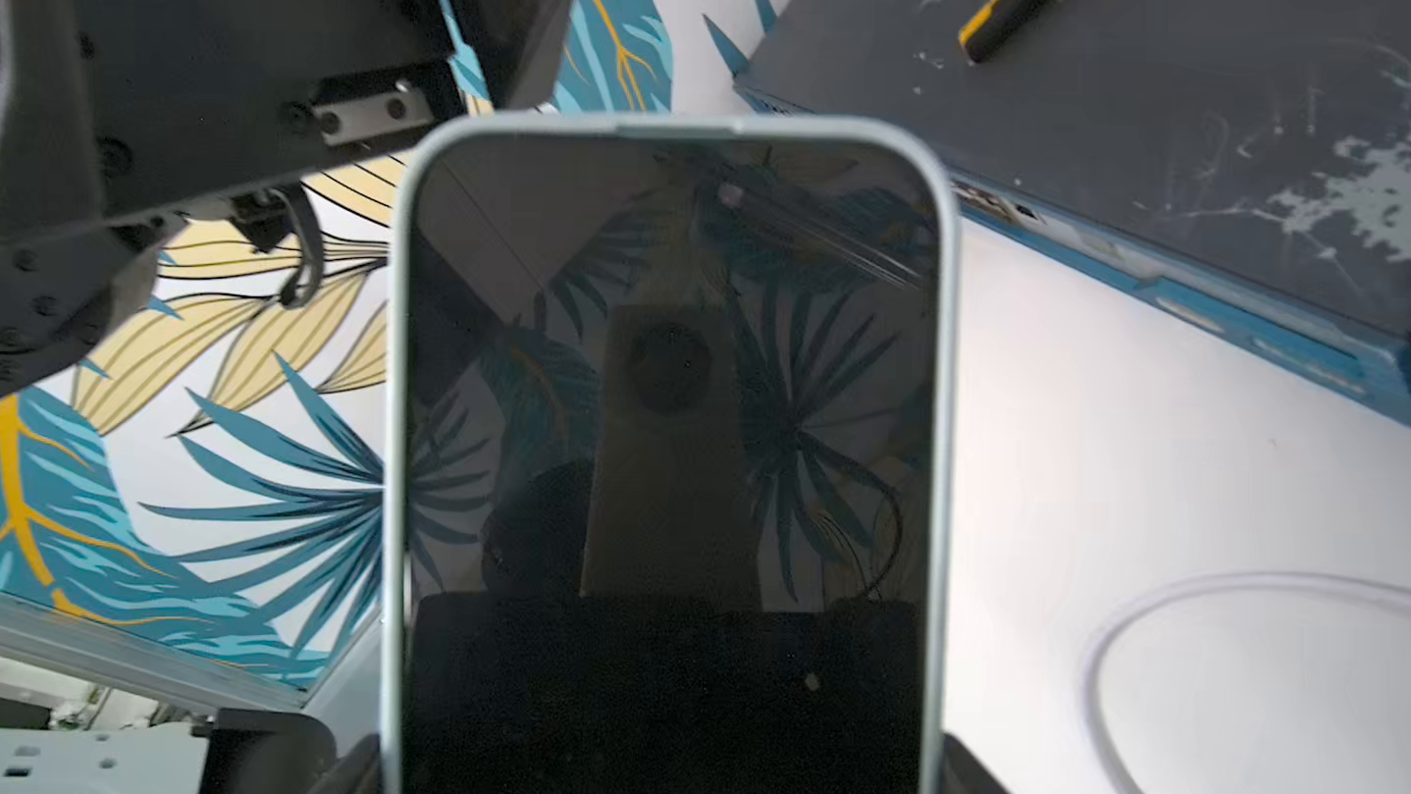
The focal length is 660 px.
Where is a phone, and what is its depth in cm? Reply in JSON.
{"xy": [678, 294], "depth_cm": 8.4}
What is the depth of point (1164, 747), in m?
0.185
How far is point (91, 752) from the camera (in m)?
0.291
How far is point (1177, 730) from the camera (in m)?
0.185
